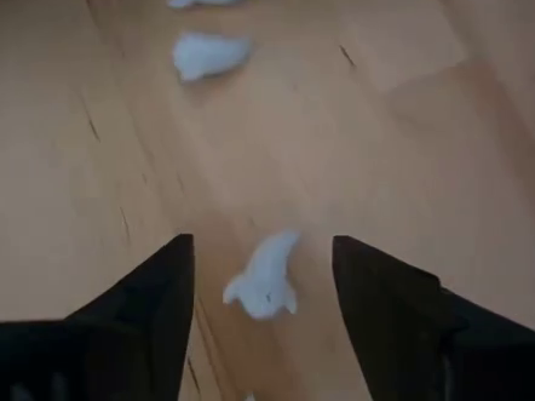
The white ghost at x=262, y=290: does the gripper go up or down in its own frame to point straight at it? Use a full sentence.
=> For pointing at the white ghost at x=262, y=290, the required vertical shift in the end effector's frame is down.
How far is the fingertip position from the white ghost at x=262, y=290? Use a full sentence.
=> The Euclidean distance from the gripper fingertips to the white ghost at x=262, y=290 is 2.8 cm.
